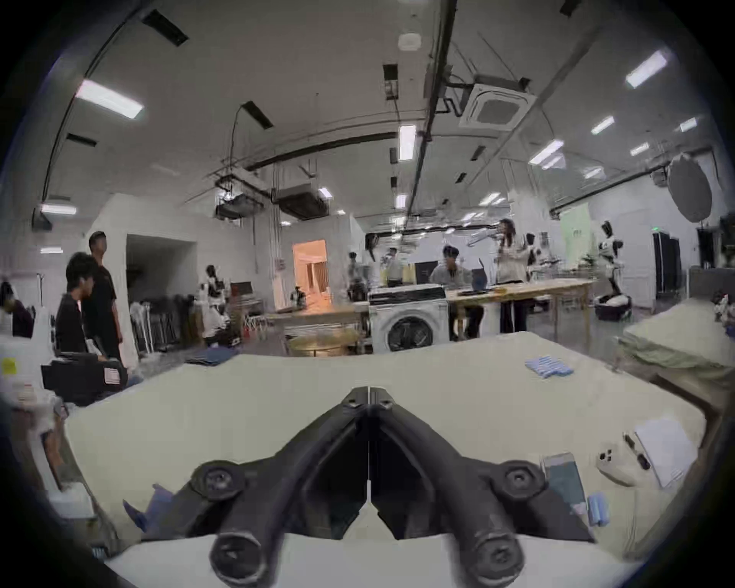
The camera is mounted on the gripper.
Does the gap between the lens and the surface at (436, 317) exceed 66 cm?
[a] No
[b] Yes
[b]
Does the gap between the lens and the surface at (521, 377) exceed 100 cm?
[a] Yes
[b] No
[b]
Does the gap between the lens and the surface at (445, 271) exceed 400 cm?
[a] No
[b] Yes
[a]
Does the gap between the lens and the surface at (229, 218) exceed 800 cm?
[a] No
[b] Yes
[a]
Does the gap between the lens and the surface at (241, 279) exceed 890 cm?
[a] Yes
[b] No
[b]
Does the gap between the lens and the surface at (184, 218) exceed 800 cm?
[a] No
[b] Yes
[a]
